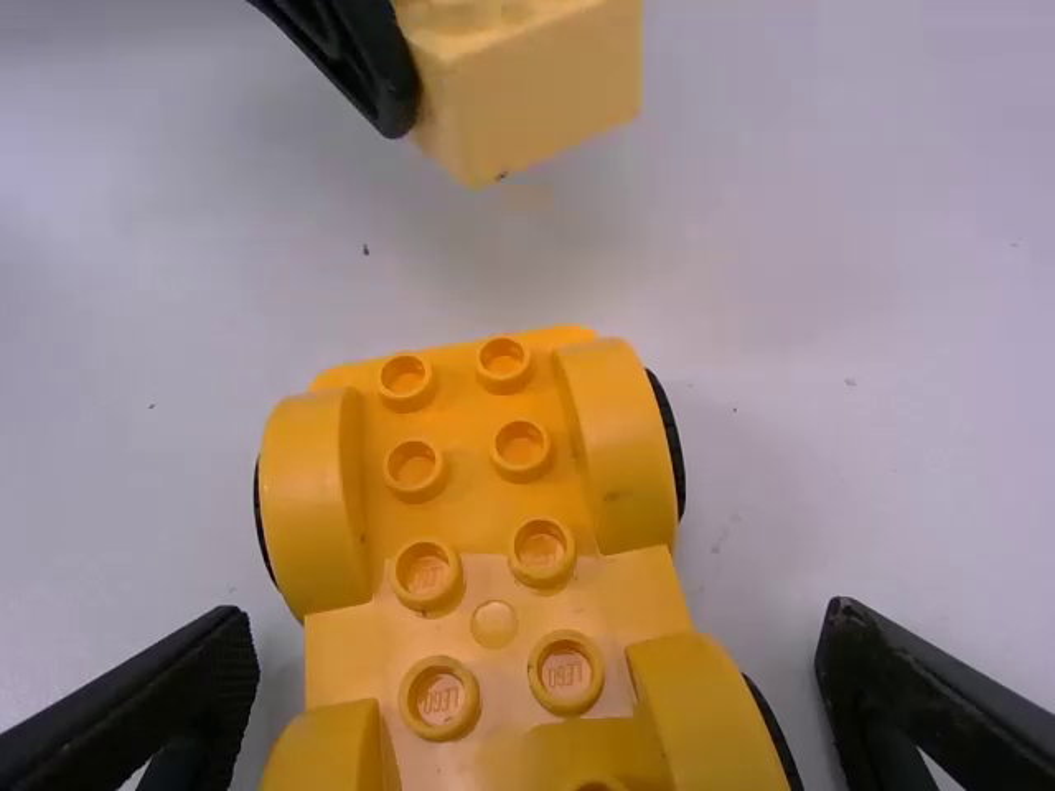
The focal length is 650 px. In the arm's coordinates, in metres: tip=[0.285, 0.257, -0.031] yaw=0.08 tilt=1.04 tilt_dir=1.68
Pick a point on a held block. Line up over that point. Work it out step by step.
Held block: pixel (536, 81)
Spot straight below the gripper: (534, 639)
Gap right in the picture ≈ 0.003 m
Gap up in the picture ≈ 0.066 m
Picture right, in the arm's axes = (cos(yaw), sin(yaw)) = (cos(0.08), sin(0.08)) = (0.997, 0.080)
Picture up, in the arm's axes = (-sin(yaw), cos(yaw)) = (-0.080, 0.997)
Move = gap right × picture right + gap up × picture up = 0.003 × (0.997, 0.080) + 0.066 × (-0.080, 0.997) = (-0.002, 0.066) m
Goal = tip + move = (0.285, 0.257) + (-0.002, 0.066) = (0.283, 0.323) m
Distance to move = √((-0.002)² + 0.066²) = 0.066 m
Lined up to begin with (within 0.02 m)? 0.066 ≥ 0.02, so no
